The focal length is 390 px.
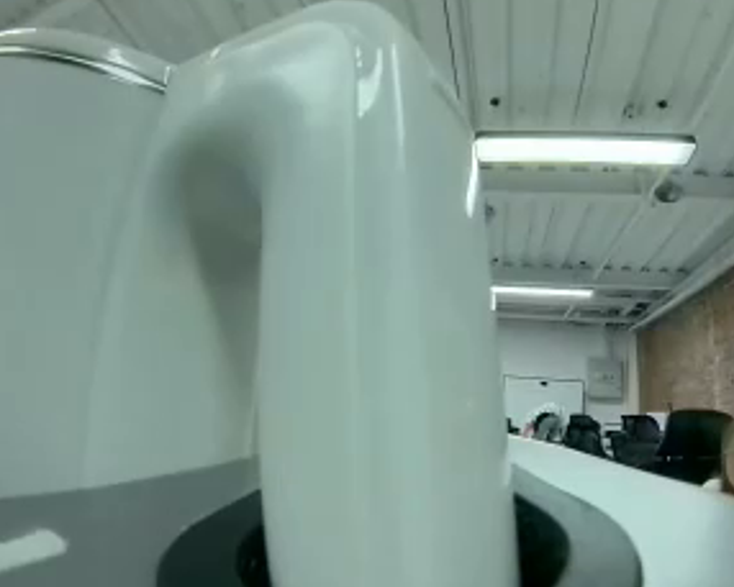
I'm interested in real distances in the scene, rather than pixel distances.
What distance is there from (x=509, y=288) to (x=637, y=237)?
4.793 ft

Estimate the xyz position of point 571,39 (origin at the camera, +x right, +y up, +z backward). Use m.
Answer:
(0.990, 1.243, -1.492)

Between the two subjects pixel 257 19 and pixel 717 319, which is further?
pixel 717 319

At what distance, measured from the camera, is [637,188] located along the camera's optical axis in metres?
2.27

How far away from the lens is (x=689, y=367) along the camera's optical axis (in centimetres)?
335.6

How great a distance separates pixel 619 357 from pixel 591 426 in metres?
1.03

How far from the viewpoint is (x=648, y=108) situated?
1740mm

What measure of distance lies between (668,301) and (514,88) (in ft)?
11.34

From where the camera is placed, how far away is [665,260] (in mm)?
3524

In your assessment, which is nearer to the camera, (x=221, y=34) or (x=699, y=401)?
(x=221, y=34)

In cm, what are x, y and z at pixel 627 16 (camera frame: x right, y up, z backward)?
(118.9, 126.6, -126.6)

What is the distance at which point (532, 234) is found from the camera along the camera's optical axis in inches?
140.15

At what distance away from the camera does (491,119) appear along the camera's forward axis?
218.3 centimetres

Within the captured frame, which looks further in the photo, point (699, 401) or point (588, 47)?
point (699, 401)

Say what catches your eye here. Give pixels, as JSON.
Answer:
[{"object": "white handle", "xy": [352, 339]}]

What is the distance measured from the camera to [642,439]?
233.1cm

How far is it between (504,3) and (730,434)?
6.338 feet

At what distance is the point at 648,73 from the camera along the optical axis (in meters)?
1.52
